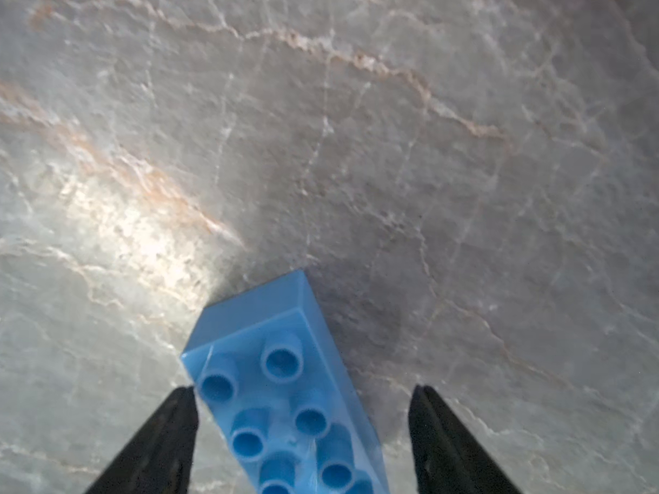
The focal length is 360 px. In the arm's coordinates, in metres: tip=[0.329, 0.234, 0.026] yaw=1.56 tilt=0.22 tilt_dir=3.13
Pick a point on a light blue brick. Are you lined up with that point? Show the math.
Light blue brick: pixel (262, 360)
Where the gripper would land: (302, 411)
Error right in the picture ≈ -0.008 m
Error up in the picture ≈ 0.021 m
Picture right, in the arm's axes = (cos(yaw), sin(yaw)) = (cos(1.56), sin(1.56)) = (0.011, 1.000)
Picture up, in the arm's axes = (-sin(yaw), cos(yaw)) = (-1.000, 0.011)
Move = error right × picture right + error up × picture up = -0.008 × (0.011, 1.000) + 0.021 × (-1.000, 0.011) = (-0.021, -0.008) m
New position = tip + move = (0.329, 0.234) + (-0.021, -0.008) = (0.308, 0.226) m
Length of the move = √((-0.021)² + (-0.008)²) = 0.022 m
Lined up (within 0.02 m)? 0.022 ≥ 0.02, so no
